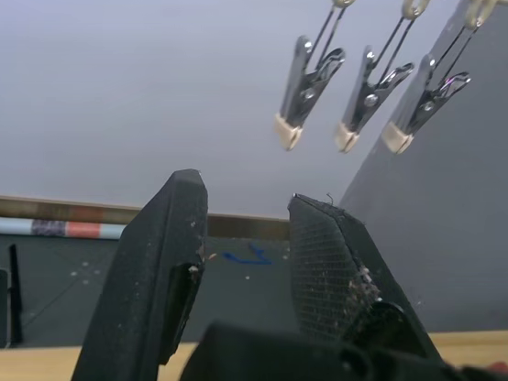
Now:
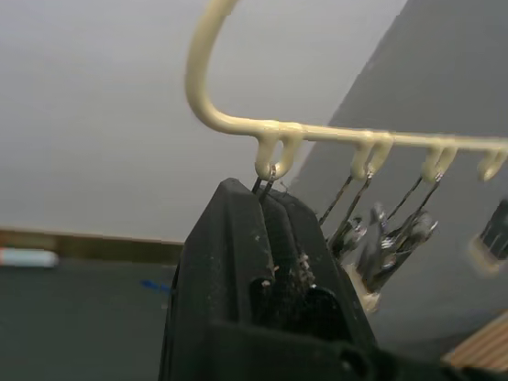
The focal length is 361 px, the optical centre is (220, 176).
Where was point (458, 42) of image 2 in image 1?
out of view
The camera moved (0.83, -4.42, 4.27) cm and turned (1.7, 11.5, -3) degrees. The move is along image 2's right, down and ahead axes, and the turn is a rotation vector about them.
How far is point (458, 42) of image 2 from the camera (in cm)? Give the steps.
Same point in image 1: out of view, so can't triangulate
Depth ≈ 79.7 cm
